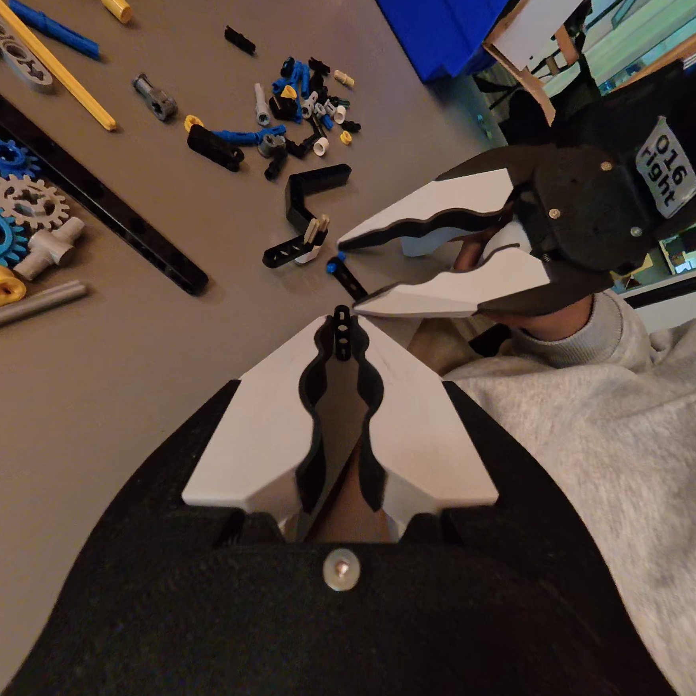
Is the short black beam at 341,333 out past 0.3 meters from the camera?
nope
Is pixel 392,181 out past 0.55 meters from the camera?
nope
Is pixel 112,146 out past 0.07 meters from the camera?
yep
